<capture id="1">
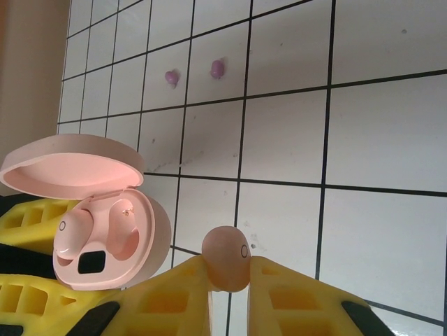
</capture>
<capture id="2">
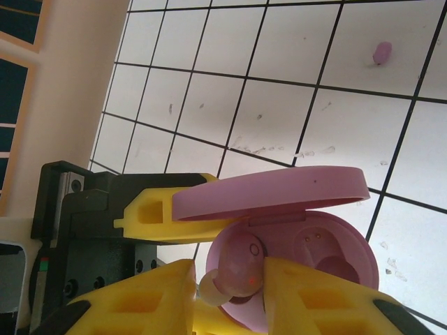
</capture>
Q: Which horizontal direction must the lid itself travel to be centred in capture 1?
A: right
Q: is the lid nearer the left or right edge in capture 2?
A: right
